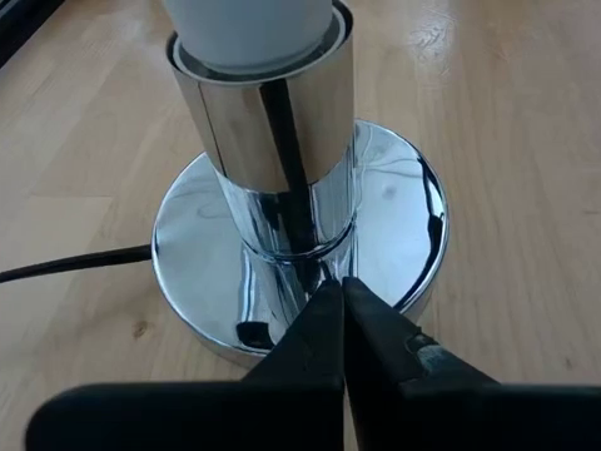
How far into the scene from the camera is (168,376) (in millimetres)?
121

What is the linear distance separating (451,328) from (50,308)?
0.13 metres

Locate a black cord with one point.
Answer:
(26, 272)

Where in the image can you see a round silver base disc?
(403, 214)

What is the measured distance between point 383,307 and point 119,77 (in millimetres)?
202

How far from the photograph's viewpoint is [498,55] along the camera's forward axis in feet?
0.61

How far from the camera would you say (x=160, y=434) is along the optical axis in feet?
0.12

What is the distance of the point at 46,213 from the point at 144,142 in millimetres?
51

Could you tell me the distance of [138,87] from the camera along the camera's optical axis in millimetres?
212

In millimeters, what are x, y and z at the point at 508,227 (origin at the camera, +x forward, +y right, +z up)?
(133, 69, -1)

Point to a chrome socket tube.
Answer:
[264,138]

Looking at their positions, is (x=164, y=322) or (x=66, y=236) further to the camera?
(x=66, y=236)

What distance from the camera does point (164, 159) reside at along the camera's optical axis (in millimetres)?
179

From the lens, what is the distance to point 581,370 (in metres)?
0.10

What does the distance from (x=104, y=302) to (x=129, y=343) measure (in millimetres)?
19

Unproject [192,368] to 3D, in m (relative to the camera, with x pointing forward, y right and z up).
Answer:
(0.122, -0.033, -0.043)

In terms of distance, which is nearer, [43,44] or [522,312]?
[522,312]

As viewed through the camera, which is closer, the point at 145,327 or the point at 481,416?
the point at 481,416

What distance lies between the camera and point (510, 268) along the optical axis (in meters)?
0.12

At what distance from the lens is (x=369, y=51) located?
0.20 metres
